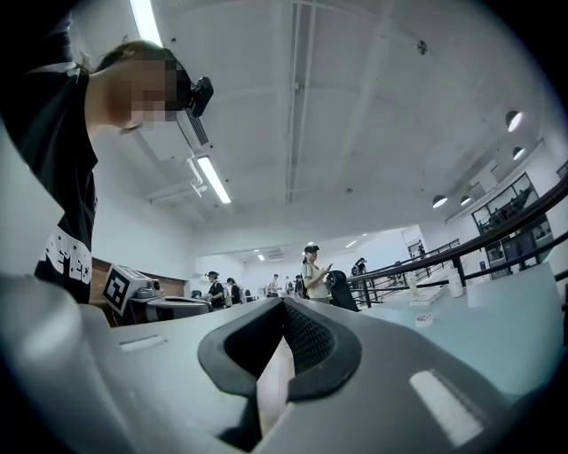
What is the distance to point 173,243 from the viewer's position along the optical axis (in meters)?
2.744

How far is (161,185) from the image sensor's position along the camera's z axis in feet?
7.388

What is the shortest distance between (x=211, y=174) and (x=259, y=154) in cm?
102.7

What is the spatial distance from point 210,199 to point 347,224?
3.860 metres

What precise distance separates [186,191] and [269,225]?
2237 millimetres

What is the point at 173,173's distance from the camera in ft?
6.928

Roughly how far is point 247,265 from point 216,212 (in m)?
2.798

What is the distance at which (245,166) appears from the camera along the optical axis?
2595 millimetres

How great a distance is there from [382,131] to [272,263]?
563.9 cm

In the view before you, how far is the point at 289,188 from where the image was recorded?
3.387 meters

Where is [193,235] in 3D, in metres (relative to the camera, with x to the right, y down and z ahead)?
(-2.652, 0.146, 3.505)

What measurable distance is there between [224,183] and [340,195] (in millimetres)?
3389

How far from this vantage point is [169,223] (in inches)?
104.42

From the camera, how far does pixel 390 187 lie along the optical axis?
13.013 feet

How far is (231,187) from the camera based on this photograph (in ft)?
9.964

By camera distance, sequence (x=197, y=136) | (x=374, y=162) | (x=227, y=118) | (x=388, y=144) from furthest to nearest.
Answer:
1. (x=374, y=162)
2. (x=388, y=144)
3. (x=227, y=118)
4. (x=197, y=136)

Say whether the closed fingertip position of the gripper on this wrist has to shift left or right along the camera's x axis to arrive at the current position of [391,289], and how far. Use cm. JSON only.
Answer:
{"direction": "right", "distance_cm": 129.2}

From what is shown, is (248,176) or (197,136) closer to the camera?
(197,136)

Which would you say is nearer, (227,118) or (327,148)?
(227,118)

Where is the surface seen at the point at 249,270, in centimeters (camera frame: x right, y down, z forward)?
(-143.0, 171.1, 545.9)

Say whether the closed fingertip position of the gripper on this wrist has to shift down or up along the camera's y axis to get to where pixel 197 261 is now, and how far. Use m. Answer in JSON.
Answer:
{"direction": "down", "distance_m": 0.818}

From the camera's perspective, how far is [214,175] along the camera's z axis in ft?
6.442

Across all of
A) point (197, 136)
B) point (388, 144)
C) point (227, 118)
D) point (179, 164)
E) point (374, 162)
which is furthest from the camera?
point (374, 162)

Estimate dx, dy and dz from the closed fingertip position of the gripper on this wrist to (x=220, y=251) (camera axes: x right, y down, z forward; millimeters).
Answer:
(-1753, 533, 3420)

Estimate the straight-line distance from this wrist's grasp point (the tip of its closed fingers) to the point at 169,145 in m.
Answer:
2.175

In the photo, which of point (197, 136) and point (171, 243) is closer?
point (197, 136)

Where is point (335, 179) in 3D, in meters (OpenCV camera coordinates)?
(1.471, -1.437, 3.524)
